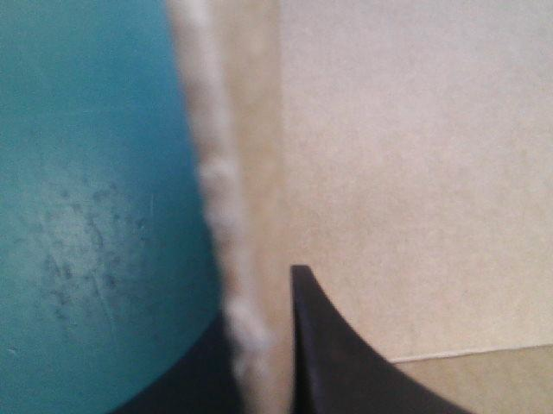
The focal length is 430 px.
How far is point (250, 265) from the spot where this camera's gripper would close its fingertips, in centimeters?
5.6

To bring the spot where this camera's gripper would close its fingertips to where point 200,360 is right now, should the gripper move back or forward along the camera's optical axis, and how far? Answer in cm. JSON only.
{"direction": "back", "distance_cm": 4.7}

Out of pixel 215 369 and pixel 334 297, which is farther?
pixel 334 297

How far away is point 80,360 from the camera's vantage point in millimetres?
188

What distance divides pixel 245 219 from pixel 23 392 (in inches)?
5.01

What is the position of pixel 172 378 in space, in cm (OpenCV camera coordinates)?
(-1.6, 3.0, 6.8)

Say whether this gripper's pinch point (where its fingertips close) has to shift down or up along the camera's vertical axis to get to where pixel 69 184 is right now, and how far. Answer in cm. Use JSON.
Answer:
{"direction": "up", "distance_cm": 3.2}

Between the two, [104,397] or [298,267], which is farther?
[104,397]

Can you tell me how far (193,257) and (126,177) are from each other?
43mm

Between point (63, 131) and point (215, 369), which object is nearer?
point (215, 369)

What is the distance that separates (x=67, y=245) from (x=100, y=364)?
0.06m

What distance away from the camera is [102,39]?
16.4cm

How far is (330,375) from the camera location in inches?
2.66

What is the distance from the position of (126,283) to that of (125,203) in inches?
1.37

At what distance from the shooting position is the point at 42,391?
0.624 feet

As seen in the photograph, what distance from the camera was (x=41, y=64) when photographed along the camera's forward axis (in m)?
0.17

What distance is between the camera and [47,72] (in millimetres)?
167

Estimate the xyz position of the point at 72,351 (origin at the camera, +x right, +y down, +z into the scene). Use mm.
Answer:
(-87, 72, 187)

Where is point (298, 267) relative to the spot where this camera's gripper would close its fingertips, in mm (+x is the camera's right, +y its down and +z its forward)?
(5, -9, -6)

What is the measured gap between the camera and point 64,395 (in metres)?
0.19

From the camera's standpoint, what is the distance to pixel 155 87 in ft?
0.55

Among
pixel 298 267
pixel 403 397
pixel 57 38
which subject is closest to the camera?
pixel 403 397

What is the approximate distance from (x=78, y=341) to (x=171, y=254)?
0.06m

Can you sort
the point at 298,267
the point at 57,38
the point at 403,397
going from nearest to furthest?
the point at 403,397 → the point at 298,267 → the point at 57,38

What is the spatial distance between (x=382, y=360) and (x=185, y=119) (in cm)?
12.2

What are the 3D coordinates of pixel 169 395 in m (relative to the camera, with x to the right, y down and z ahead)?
(-0.015, 0.030, 0.062)

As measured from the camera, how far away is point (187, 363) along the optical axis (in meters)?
0.07
